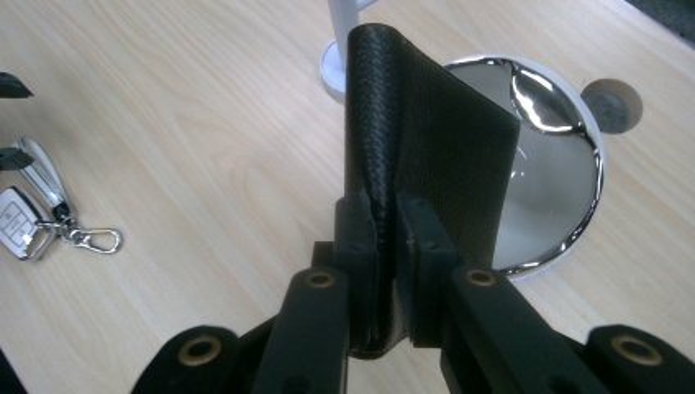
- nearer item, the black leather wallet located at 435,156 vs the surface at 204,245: the black leather wallet located at 435,156
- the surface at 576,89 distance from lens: 29 cm
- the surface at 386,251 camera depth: 10 cm
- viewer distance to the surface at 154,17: 35 cm
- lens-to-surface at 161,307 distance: 30 cm
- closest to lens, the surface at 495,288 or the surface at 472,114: the surface at 495,288
